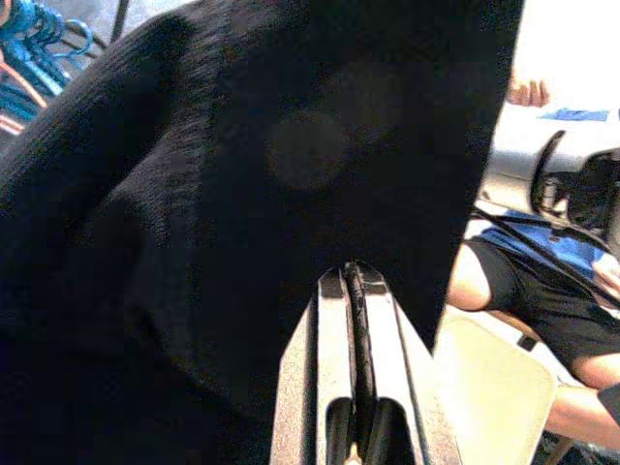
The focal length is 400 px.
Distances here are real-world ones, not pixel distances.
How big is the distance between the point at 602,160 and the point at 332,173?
0.189 m

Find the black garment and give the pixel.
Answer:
(252, 195)

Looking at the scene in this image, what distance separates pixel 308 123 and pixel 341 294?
0.156 feet

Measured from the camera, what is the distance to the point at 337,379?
6.5 centimetres

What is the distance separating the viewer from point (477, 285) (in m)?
0.769

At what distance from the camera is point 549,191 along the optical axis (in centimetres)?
24.0

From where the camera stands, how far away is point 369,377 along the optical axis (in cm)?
6.7

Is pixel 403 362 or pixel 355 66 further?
pixel 355 66

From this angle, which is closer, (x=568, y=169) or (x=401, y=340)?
(x=401, y=340)

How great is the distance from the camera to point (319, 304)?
8.2cm

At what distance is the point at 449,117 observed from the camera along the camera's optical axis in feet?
0.356

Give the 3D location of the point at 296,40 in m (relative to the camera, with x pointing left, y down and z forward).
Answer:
(0.004, -0.047, 0.097)

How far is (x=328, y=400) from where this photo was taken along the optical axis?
2.44 inches

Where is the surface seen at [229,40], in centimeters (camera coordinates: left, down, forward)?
(2.0, -4.6, 9.5)

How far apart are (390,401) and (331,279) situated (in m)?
0.033

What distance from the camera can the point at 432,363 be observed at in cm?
7.1

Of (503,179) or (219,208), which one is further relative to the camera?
(503,179)

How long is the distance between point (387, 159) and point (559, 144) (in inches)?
7.07
